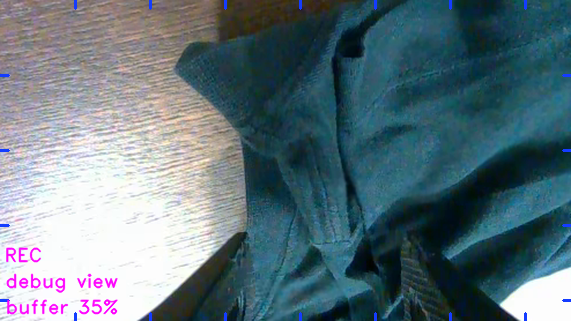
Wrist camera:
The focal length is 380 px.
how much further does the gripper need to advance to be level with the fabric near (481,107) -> The fabric near (481,107): 5.9 cm.
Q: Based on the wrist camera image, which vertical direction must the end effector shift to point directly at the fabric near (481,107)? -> Direction: up.
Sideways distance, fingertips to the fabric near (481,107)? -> Roughly 5.8 cm to the right for the fabric near (481,107).
